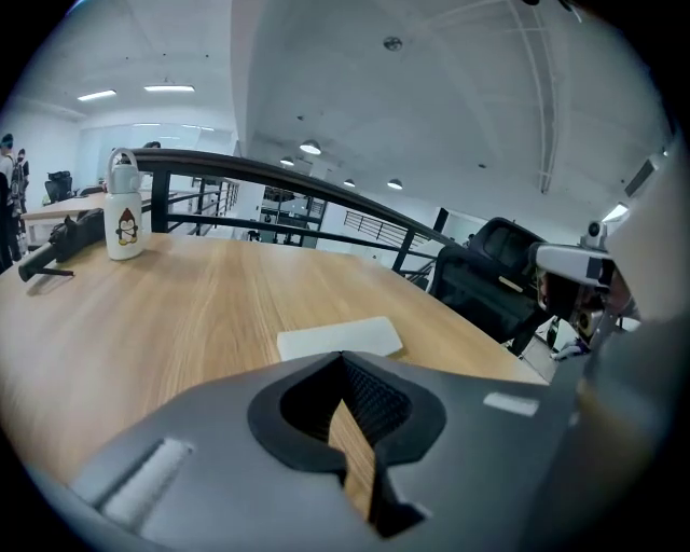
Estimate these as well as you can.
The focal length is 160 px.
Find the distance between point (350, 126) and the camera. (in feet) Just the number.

10.6

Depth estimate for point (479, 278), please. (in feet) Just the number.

1.5

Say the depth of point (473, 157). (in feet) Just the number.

8.9

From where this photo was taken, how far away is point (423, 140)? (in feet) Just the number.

9.7

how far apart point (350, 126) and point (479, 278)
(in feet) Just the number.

14.8

